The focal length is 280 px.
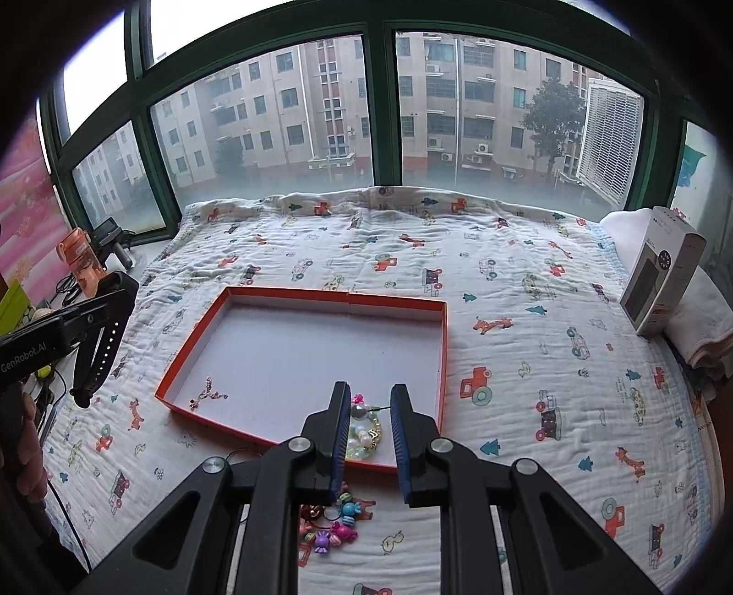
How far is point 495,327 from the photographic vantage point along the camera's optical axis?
322 mm

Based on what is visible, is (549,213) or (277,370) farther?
(549,213)

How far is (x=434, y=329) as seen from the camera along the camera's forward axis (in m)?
0.326

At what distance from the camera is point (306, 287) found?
1.328 feet

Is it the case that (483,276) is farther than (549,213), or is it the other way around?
(549,213)

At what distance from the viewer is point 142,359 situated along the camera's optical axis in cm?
32.5

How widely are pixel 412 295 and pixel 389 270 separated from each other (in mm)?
61

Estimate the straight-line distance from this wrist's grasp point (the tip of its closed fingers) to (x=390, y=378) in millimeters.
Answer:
159

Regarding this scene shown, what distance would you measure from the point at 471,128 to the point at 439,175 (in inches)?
4.88

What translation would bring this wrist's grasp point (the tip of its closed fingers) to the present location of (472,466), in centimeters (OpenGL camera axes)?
(2.7, -0.3, 6.6)

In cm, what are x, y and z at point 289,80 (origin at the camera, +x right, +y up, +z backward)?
(-15.9, 47.8, -40.3)

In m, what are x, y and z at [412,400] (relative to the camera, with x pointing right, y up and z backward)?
(0.043, -0.082, -0.265)

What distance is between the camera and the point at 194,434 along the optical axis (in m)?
0.244

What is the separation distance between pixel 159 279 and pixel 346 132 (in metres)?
0.492

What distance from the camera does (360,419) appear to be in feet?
0.831

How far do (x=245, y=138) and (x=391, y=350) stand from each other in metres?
0.571

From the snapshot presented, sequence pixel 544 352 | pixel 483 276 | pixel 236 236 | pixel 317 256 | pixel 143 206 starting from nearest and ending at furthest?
1. pixel 544 352
2. pixel 483 276
3. pixel 317 256
4. pixel 236 236
5. pixel 143 206

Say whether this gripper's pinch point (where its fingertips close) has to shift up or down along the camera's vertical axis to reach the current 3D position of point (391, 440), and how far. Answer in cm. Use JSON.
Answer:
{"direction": "down", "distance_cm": 7.6}

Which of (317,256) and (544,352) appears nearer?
(544,352)

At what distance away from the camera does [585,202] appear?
1.551 feet

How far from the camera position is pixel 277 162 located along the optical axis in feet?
1.785

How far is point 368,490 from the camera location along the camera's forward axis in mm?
205

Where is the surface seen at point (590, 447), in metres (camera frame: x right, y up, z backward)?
(0.224, -0.132, -0.194)

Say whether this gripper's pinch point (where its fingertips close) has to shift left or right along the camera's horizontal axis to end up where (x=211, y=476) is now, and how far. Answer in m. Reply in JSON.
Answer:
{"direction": "left", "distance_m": 0.042}

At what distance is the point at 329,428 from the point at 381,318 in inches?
10.47

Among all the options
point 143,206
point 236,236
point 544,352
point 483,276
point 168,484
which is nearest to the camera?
point 168,484

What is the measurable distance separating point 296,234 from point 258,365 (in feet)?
0.972
